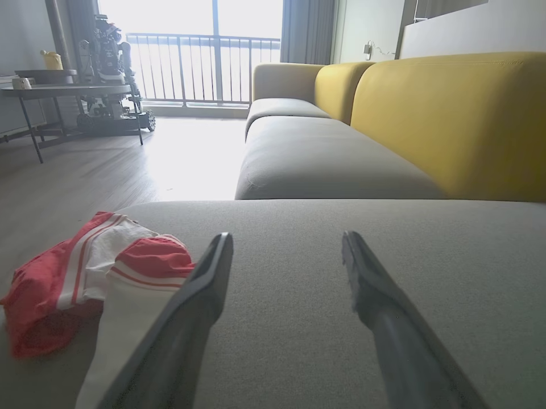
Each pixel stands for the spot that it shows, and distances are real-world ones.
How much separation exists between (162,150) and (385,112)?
5.552 feet

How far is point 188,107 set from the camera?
3579 millimetres

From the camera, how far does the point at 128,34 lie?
327.2 centimetres

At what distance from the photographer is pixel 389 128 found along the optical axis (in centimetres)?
112.6

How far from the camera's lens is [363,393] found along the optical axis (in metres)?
0.217

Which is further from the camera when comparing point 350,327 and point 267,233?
point 267,233

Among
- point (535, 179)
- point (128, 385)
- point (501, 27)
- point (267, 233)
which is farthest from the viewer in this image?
point (501, 27)

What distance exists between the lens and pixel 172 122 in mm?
3151

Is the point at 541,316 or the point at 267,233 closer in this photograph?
the point at 541,316

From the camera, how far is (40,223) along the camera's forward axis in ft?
3.881

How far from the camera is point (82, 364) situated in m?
0.237

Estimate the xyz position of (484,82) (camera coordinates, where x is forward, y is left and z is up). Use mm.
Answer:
(661, -533, 310)

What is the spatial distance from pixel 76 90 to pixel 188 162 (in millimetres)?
878

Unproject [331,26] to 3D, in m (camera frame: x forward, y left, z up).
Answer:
(3.187, -0.684, 2.107)

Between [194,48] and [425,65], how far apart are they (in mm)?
3227

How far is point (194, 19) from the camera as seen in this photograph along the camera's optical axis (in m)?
3.265

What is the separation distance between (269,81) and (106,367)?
2775 millimetres

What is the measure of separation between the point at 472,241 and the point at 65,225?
138.9cm

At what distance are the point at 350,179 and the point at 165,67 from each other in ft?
11.625

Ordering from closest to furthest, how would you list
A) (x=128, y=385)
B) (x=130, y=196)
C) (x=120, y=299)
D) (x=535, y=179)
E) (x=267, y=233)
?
(x=128, y=385), (x=120, y=299), (x=267, y=233), (x=535, y=179), (x=130, y=196)

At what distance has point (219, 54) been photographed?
11.316ft

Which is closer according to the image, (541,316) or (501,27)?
(541,316)

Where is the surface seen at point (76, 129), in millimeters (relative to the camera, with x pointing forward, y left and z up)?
(2596, 1826, 700)
